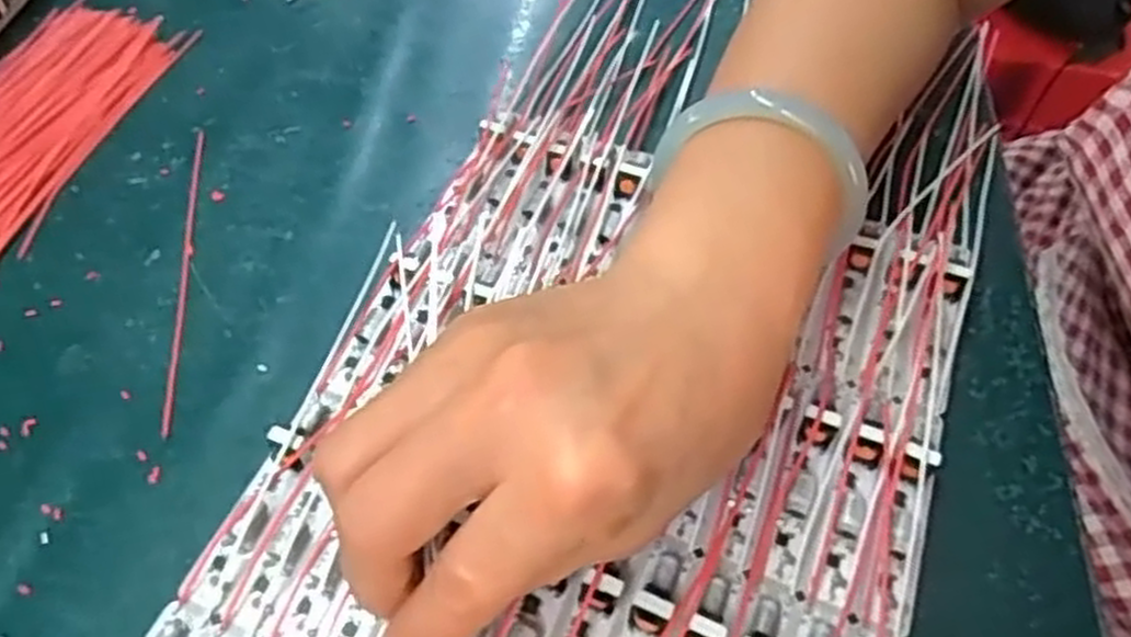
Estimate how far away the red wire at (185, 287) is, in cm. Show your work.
Edge pixels: (202, 129), (164, 440)
Physical span ≈ 11.8 cm
Span in the image = √((202 - 164)² + (440 - 129)²) = 313 px
Focal length ≈ 870 px
Depth = focal length × physical span / span in the image = 870 × 11.8 / 313 = 32.8 cm
